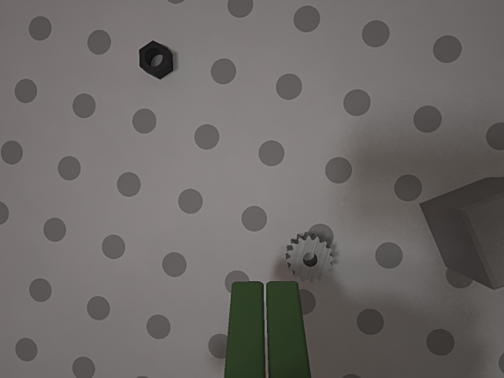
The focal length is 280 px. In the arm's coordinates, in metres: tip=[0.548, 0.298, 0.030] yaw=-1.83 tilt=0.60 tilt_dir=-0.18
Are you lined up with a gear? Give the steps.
Gear: at (312, 264)
Where the gripper would land, going straight down: (267, 264)
Error right in the image: about 0.024 m
Error up in the image: about 0.002 m
Image right, in the arm's axes = (cos(yaw), sin(yaw)) = (cos(-1.83), sin(-1.83)) = (-0.256, -0.967)
Image up, in the arm's axes = (-sin(yaw), cos(yaw)) = (0.967, -0.256)
Move = error right * image right + error up * image up = 0.024 * (-0.256, -0.967) + 0.002 * (0.967, -0.256) = (-0.004, -0.024) m
Goal = tip + move = (0.548, 0.298) + (-0.004, -0.024) = (0.544, 0.274) m
Length of the move = sqrt((-0.004)^2 + (-0.024)^2) = 0.024 m
Lined up (within 0.02 m)? 0.024 >= 0.02, so no
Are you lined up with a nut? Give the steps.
Nut: at (150, 53)
Where the gripper would land, going straight down: (267, 264)
Error right in the image: about -0.063 m
Error up in the image: about 0.120 m
Image right, in the arm's axes = (cos(yaw), sin(yaw)) = (cos(-1.83), sin(-1.83)) = (-0.256, -0.967)
Image up, in the arm's axes = (-sin(yaw), cos(yaw)) = (0.967, -0.256)
Move = error right * image right + error up * image up = -0.063 * (-0.256, -0.967) + 0.120 * (0.967, -0.256) = (0.132, 0.030) m
Goal = tip + move = (0.548, 0.298) + (0.132, 0.030) = (0.680, 0.328) m
Length of the move = sqrt(0.132^2 + 0.030^2) = 0.135 m
Lined up (within 0.02 m)? 0.135 >= 0.02, so no
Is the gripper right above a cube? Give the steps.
Cube: at (471, 230)
Where the gripper would land, going straight down: (267, 264)
Error right in the image: about 0.086 m
Error up in the image: about 0.024 m
Image right, in the arm's axes = (cos(yaw), sin(yaw)) = (cos(-1.83), sin(-1.83)) = (-0.256, -0.967)
Image up, in the arm's axes = (-sin(yaw), cos(yaw)) = (0.967, -0.256)
Move = error right * image right + error up * image up = 0.086 * (-0.256, -0.967) + 0.024 * (0.967, -0.256) = (0.001, -0.089) m
Goal = tip + move = (0.548, 0.298) + (0.001, -0.089) = (0.549, 0.209) m
Length of the move = sqrt(0.001^2 + (-0.089)^2) = 0.089 m
Lined up (within 0.02 m)? 0.089 >= 0.02, so no
